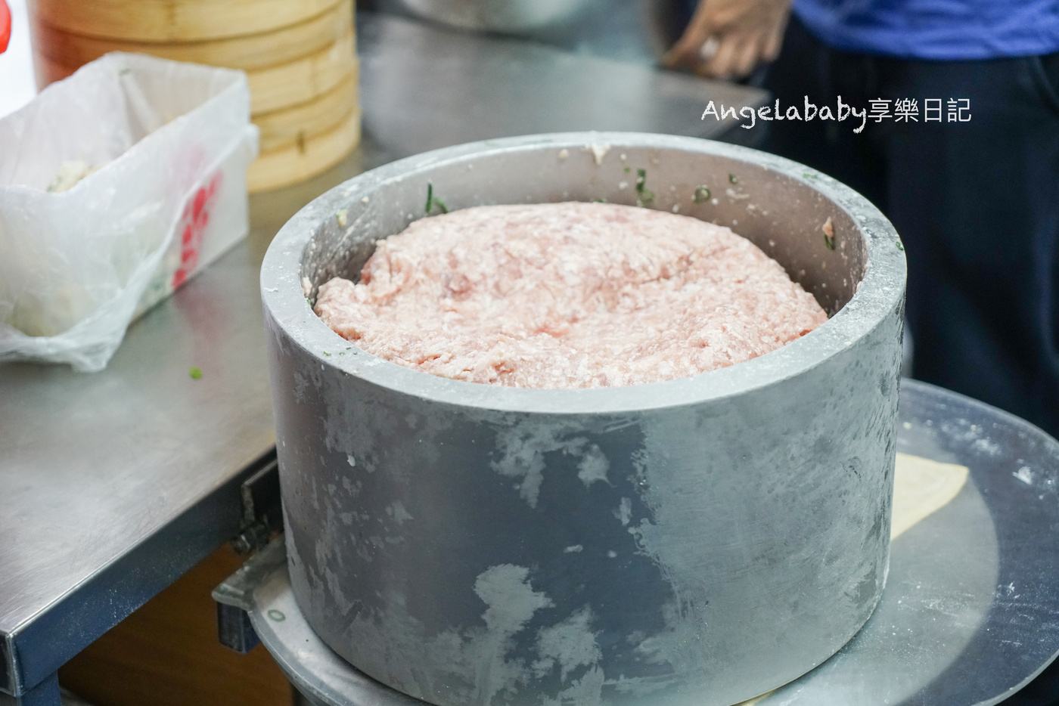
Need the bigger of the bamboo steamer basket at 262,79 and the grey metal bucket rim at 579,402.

grey metal bucket rim

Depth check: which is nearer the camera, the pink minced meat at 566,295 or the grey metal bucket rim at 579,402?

grey metal bucket rim

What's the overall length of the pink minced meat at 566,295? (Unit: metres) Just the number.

0.268

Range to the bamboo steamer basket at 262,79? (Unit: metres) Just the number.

1.148

